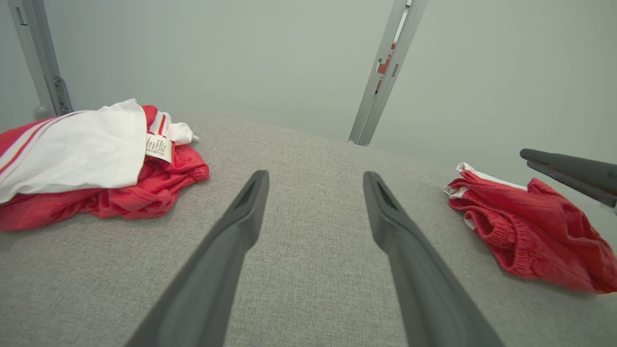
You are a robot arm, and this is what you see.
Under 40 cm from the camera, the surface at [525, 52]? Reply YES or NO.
NO
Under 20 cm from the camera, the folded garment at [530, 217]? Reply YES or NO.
NO
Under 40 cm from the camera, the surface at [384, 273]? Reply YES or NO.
YES
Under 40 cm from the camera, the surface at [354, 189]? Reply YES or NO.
YES
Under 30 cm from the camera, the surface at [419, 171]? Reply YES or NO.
NO
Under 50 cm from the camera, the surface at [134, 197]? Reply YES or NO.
YES
